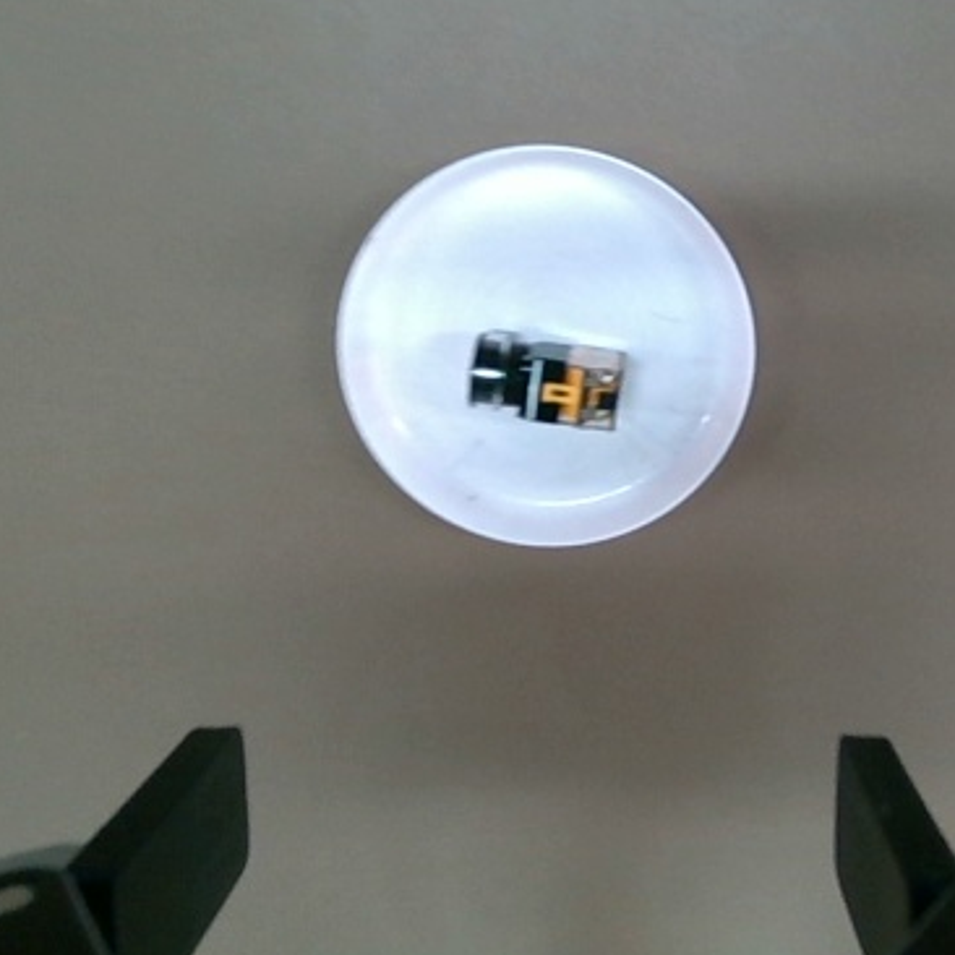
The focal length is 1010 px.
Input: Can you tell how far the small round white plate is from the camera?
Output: 45.5 cm
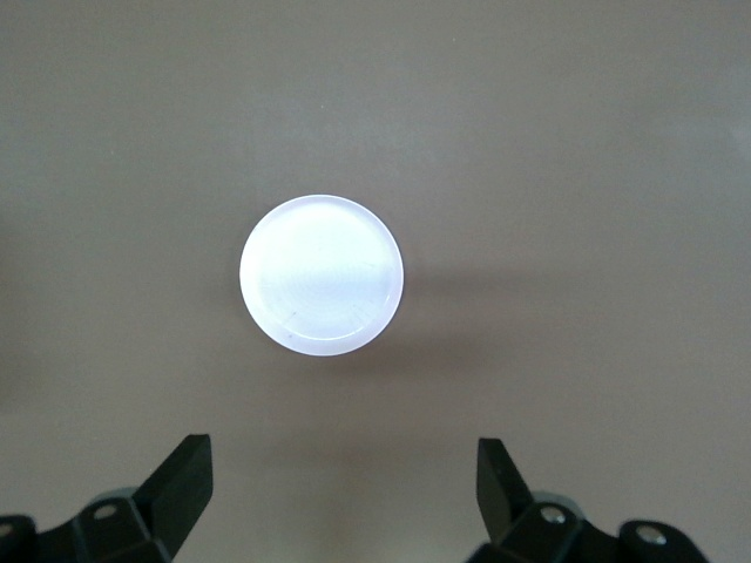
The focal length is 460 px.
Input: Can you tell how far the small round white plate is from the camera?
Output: 53.3 cm
